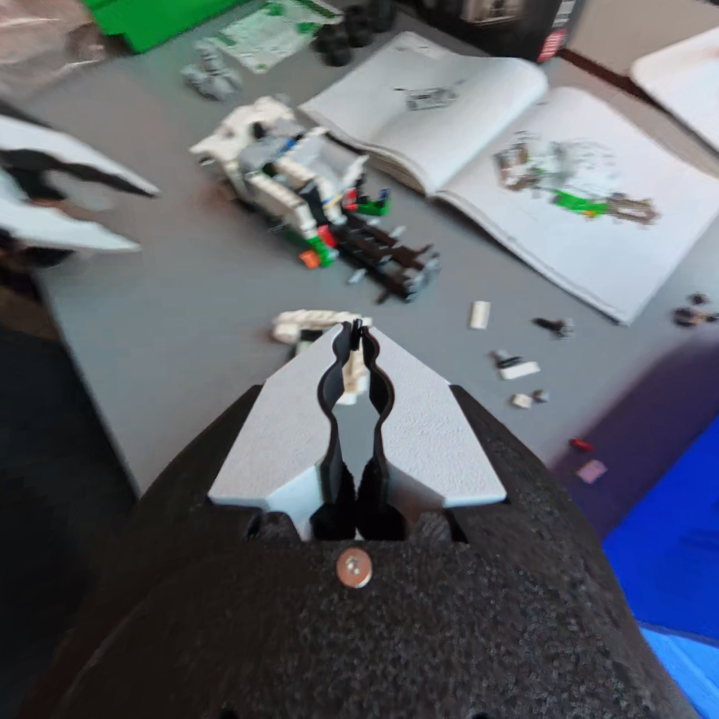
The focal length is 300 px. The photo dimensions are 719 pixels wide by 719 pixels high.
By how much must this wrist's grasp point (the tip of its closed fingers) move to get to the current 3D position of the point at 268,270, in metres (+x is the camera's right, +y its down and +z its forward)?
(-0.082, -0.066, 0.123)

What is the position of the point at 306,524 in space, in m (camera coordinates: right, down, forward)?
(-0.033, 0.103, 0.188)

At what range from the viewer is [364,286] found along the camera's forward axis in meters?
0.26

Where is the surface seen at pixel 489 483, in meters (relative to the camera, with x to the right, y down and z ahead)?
(0.029, 0.027, 0.067)

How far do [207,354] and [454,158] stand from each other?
283 millimetres

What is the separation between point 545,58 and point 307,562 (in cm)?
49.1

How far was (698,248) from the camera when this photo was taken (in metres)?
0.25

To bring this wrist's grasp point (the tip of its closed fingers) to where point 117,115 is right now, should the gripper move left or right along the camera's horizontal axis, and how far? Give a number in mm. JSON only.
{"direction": "left", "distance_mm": 289}

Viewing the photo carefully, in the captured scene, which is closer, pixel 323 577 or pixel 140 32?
pixel 323 577

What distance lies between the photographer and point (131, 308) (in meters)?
0.28

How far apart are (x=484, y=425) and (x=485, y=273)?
210mm

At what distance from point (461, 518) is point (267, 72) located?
0.50 meters

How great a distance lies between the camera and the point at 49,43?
0.38 metres

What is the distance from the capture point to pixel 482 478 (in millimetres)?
68

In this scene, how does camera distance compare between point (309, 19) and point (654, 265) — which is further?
point (309, 19)

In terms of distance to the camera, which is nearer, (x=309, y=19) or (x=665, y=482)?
(x=665, y=482)

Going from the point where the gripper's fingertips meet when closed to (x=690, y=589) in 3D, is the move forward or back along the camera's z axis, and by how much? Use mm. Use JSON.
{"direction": "back", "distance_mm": 33}

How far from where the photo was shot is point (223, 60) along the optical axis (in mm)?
378

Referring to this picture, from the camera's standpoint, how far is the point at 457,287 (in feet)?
0.83

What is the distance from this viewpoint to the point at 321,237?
0.855 feet

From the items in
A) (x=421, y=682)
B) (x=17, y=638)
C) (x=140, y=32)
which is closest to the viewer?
(x=421, y=682)

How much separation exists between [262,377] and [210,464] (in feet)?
0.59

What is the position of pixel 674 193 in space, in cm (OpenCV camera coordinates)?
(27.5, -14.5, 26.3)

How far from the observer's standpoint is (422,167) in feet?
0.89

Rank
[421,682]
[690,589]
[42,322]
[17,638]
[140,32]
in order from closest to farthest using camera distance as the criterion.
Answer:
[421,682] → [690,589] → [17,638] → [140,32] → [42,322]

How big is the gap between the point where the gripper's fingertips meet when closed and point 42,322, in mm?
1559

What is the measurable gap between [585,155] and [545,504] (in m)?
0.34
